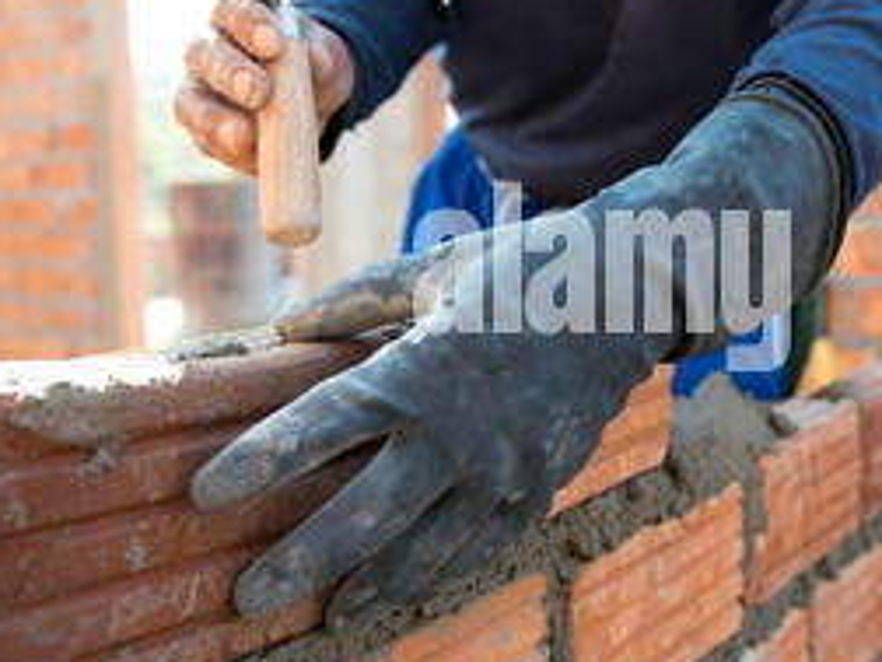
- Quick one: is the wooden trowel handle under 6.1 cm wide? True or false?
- True.
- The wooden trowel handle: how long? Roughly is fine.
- 11 cm.
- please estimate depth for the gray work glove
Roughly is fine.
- 57 cm.
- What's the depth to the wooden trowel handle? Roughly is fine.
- 67 cm.
